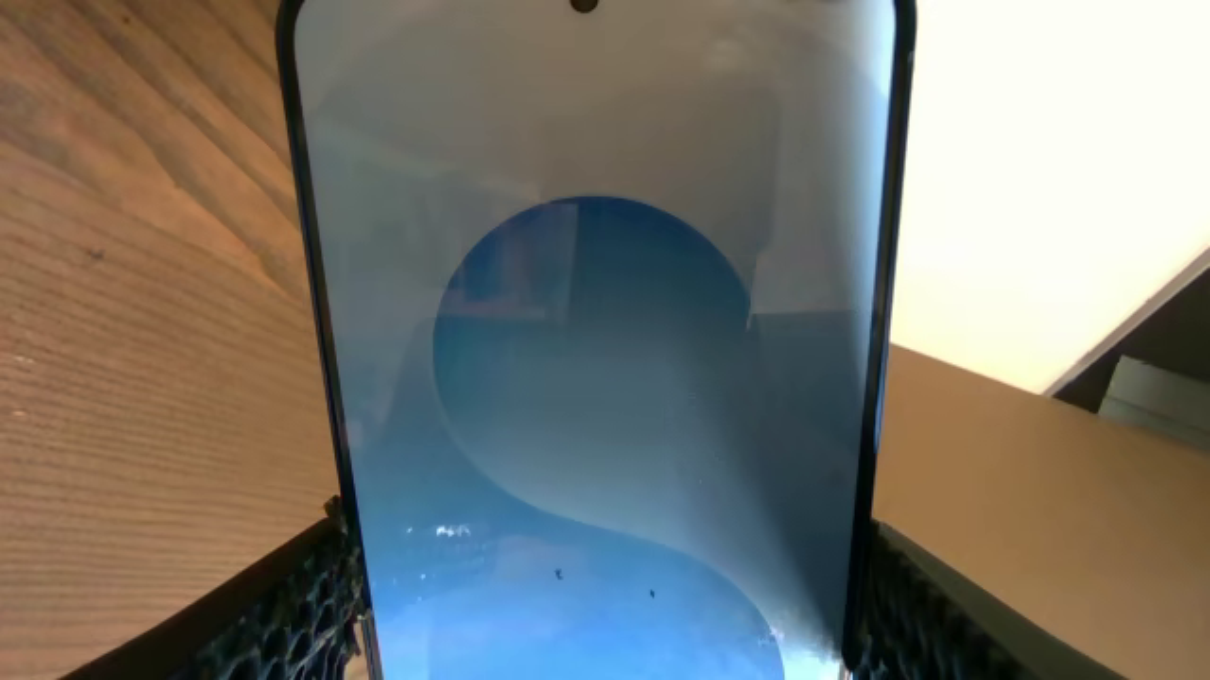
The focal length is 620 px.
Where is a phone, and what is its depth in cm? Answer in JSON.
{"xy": [598, 170], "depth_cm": 7.2}
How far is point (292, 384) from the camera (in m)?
0.261
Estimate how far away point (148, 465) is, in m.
0.222
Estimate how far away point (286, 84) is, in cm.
7.0
